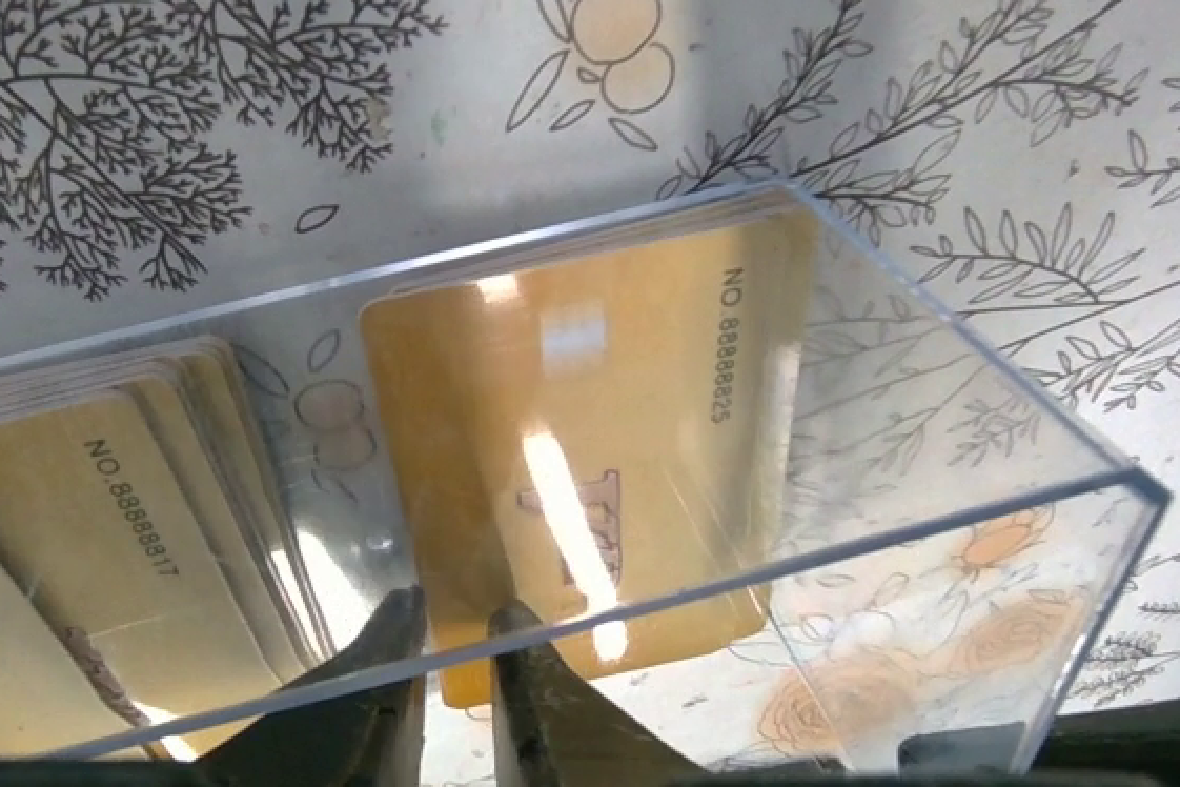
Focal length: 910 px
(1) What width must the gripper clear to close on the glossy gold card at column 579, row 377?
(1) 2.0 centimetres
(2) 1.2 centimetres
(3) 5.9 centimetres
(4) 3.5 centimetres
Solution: 3
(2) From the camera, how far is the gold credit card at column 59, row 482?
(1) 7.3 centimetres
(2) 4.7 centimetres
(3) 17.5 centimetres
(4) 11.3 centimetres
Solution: 4
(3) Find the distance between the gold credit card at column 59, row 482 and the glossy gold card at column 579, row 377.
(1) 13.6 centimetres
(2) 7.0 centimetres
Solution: 2
